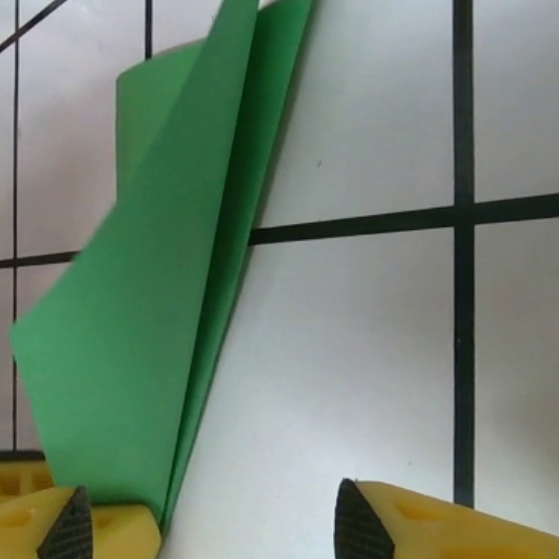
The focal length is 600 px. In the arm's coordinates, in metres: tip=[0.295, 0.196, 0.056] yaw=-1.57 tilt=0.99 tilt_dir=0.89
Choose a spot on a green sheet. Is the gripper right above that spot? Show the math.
Green sheet: at (118, 346)
Going straight down, the gripper lands at: (382, 474)
Gap right in the image ≈ -0.050 m
Gap up in the image ≈ 0.028 m
Image right, in the arm's axes = (cos(yaw), sin(yaw)) = (cos(-1.57), sin(-1.57)) = (0.001, -1.000)
Image up, in the arm's axes = (-sin(yaw), cos(yaw)) = (1.000, 0.001)
Move = gap right × image right + gap up × image up = -0.050 × (0.001, -1.000) + 0.028 × (1.000, 0.001) = (0.028, 0.050) m
New position = tip + move = (0.295, 0.196) + (0.028, 0.050) = (0.323, 0.246) m
Distance to move = √(0.028² + 0.050²) = 0.057 m
Lined up (within 0.02 m)? 0.057 ≥ 0.02, so no
